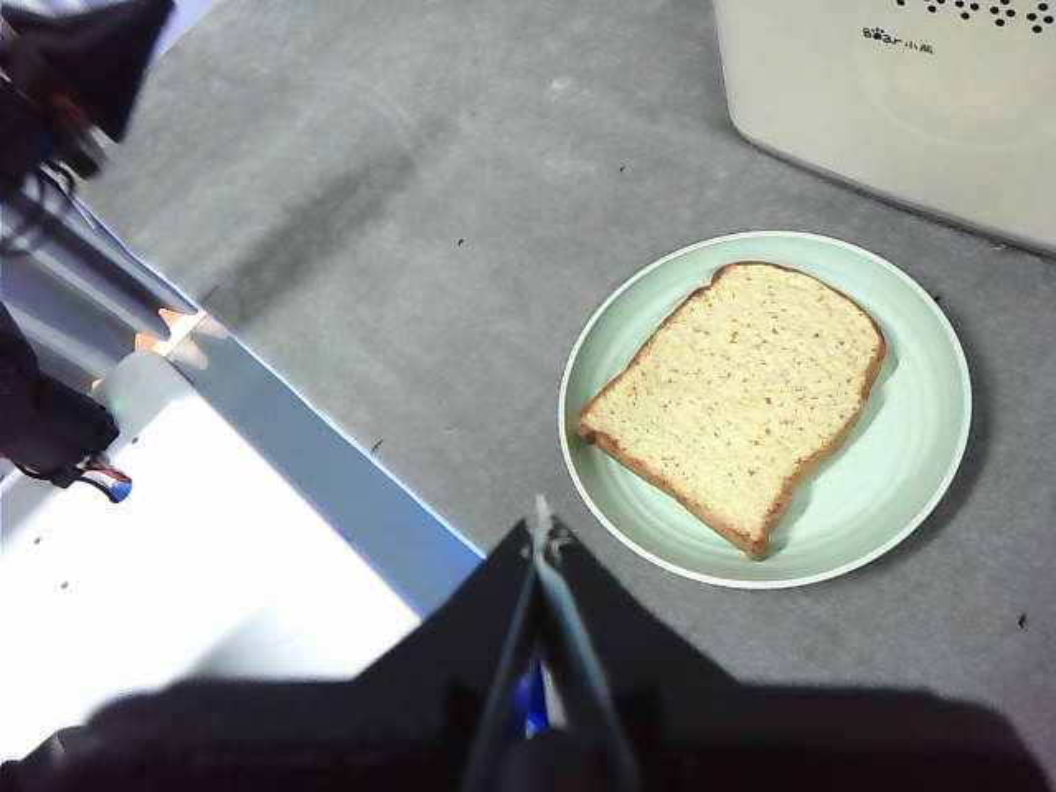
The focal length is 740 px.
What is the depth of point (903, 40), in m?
0.320
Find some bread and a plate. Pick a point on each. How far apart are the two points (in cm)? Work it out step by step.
Bread: at (746, 388), depth ≈ 38.0 cm
Plate: at (875, 490), depth ≈ 35.6 cm
Difference in the image plane ≈ 7.3 cm
Depth difference = 38.0 - 35.6 = 2.4 cm
Distance = √(difference in the image plane² + depth difference²) = √(7.3² + 2.4²) = 7.7 cm
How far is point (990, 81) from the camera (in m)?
0.309
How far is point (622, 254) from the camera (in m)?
0.471
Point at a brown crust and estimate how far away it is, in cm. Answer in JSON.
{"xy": [753, 548], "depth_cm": 34.7}
